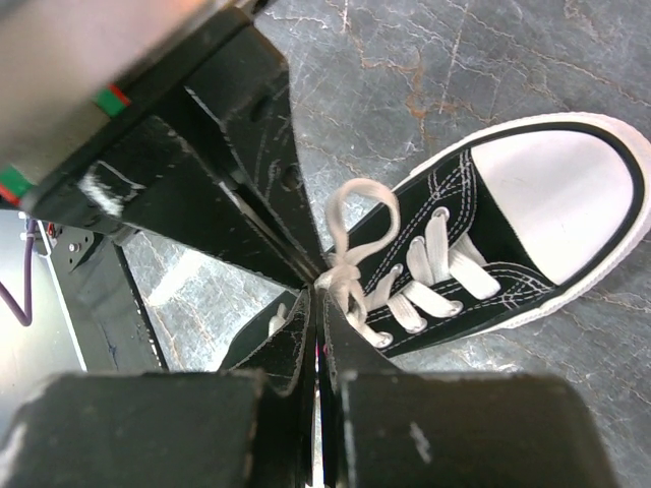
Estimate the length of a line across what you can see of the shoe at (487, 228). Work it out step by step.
True span ~ 8.8 cm
Endpoints: (455, 144), (524, 322)
Apparent span = sqrt((524 - 455)**2 + (322 - 144)**2) = 191 px
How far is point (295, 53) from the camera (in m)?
0.28
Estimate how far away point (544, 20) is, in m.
0.20
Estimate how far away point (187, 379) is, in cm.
3.4
